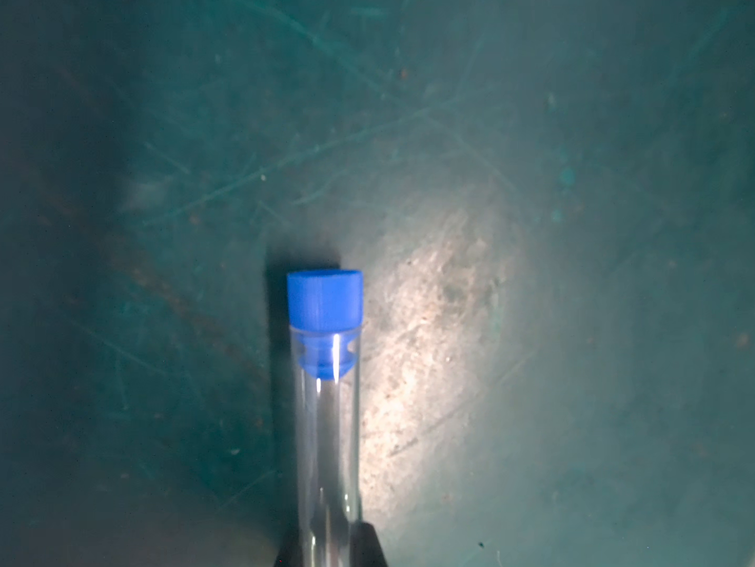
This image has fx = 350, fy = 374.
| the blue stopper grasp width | 1.6 centimeters |
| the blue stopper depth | 7.1 centimeters |
